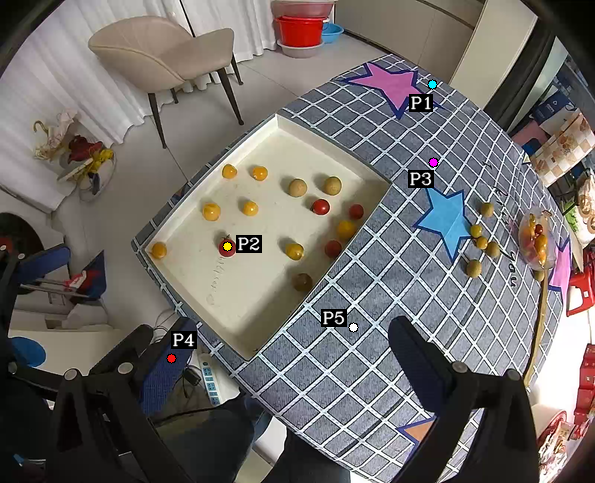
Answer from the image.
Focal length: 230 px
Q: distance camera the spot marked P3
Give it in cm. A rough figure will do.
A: 32 centimetres
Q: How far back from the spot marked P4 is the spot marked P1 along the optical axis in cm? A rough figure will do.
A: 29 centimetres
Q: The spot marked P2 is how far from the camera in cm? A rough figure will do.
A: 28 centimetres
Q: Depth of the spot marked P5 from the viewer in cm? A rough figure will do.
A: 27 centimetres
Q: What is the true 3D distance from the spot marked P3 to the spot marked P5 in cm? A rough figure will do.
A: 31 centimetres
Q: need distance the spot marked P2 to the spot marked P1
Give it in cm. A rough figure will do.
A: 60 centimetres
